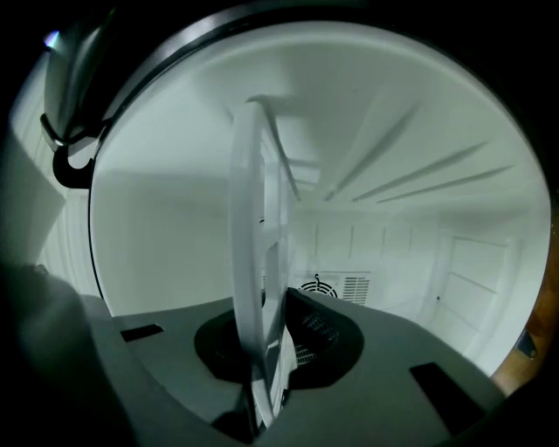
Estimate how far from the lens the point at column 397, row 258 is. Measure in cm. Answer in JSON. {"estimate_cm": 18.8}
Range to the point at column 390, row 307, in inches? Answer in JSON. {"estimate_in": 7.5}
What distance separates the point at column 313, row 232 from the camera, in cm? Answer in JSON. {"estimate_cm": 21.4}
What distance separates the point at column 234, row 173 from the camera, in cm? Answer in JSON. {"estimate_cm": 4.4}
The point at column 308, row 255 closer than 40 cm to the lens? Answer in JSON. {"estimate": true}
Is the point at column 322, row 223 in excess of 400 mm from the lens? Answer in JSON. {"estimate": false}
